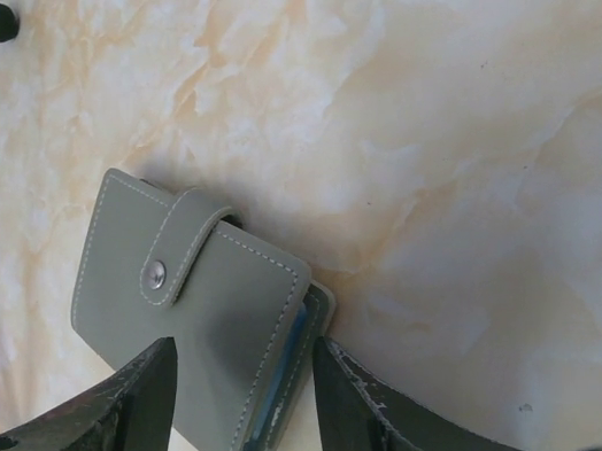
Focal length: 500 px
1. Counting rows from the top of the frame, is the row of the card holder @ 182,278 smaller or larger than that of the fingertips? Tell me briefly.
The row number is smaller for the card holder @ 182,278.
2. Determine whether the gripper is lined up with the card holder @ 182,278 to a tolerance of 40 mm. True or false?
True.
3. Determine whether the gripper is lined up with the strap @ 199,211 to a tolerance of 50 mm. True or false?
True.
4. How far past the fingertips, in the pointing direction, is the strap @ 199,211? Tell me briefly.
39 mm or so.
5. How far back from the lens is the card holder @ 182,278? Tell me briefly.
Estimated at 161 mm.
